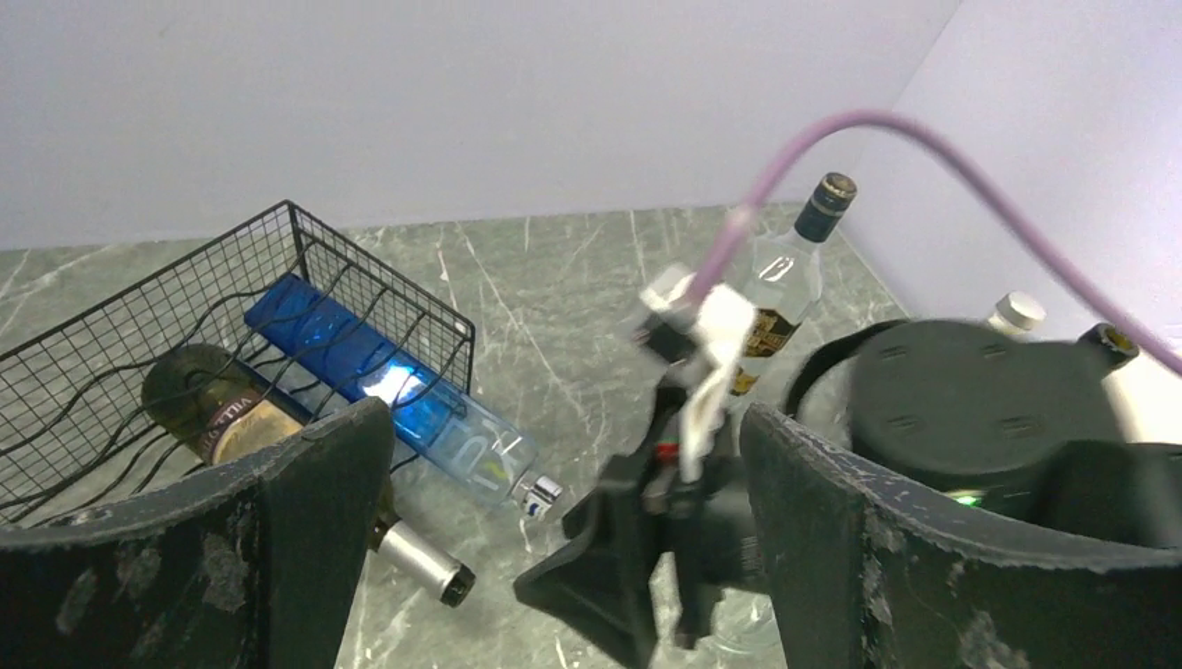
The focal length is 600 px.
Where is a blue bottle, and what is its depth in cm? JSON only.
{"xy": [445, 425], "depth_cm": 47.7}
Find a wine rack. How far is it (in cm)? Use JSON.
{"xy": [88, 453], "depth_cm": 47.6}
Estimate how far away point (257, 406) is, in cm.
44.5
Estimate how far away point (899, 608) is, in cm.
7.4
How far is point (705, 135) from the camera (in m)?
0.79
